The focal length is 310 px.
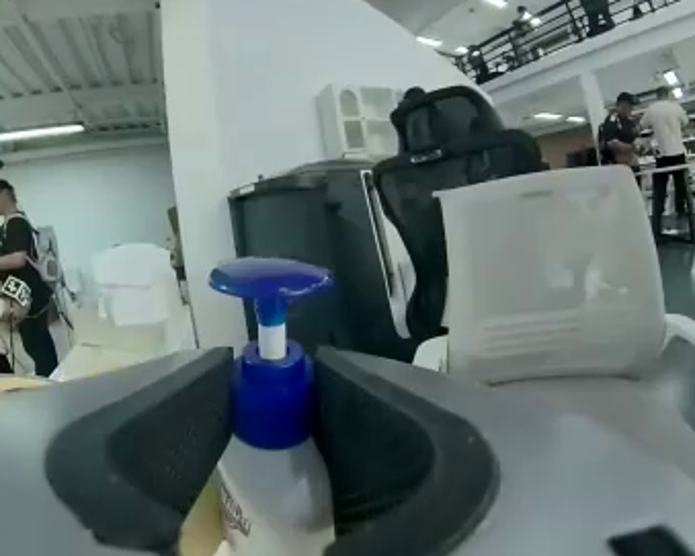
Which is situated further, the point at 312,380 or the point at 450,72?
the point at 450,72

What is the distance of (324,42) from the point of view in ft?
7.559

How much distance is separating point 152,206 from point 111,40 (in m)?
2.319

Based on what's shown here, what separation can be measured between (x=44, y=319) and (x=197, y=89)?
1.841 meters

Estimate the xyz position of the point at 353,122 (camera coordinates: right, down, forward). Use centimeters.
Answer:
(9.2, -126.0, 236.6)

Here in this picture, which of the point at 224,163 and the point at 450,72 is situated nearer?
the point at 224,163

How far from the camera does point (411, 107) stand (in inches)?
30.23

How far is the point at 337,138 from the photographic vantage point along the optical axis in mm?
2344

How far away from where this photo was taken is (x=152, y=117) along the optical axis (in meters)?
3.232

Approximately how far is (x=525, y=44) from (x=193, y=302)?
634.7 centimetres

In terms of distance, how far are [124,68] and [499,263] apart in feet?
11.422

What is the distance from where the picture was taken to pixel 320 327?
1189 mm

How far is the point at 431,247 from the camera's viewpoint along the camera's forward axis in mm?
974

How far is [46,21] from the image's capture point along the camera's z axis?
1.066 m

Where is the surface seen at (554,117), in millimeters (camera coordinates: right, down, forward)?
(4143, -2766, 5194)

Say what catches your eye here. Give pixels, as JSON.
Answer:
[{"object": "soap dispenser", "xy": [277, 507]}]

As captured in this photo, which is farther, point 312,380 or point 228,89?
point 228,89

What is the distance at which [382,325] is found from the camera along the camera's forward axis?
4.363 feet
